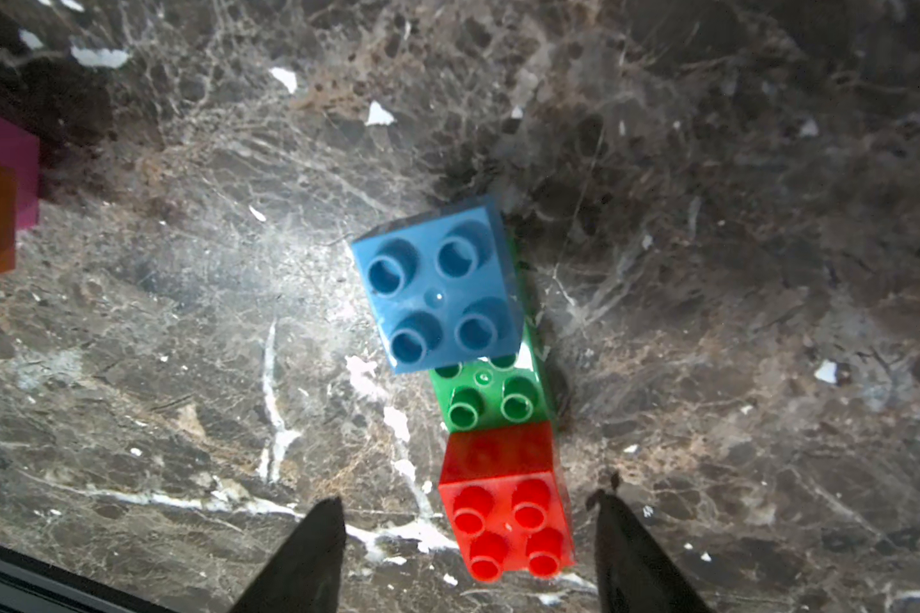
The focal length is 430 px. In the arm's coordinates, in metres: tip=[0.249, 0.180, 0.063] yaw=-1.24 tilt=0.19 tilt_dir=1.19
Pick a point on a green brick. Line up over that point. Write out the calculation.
Green brick: pixel (491, 398)
Where the gripper would land: (480, 421)
Error right in the image ~ 0.003 m
Error up in the image ~ 0.005 m
Image right, in the arm's axes = (cos(yaw), sin(yaw)) = (cos(-1.24), sin(-1.24)) = (0.325, -0.946)
Image up, in the arm's axes = (-sin(yaw), cos(yaw)) = (0.946, 0.325)
Move = error right * image right + error up * image up = 0.003 * (0.325, -0.946) + 0.005 * (0.946, 0.325) = (0.006, -0.001) m
Goal = tip + move = (0.249, 0.180) + (0.006, -0.001) = (0.255, 0.179) m
Distance to move = sqrt(0.006**2 + (-0.001)**2) = 0.006 m
Already lined up (within 0.02 m)? 0.006 < 0.02, so yes
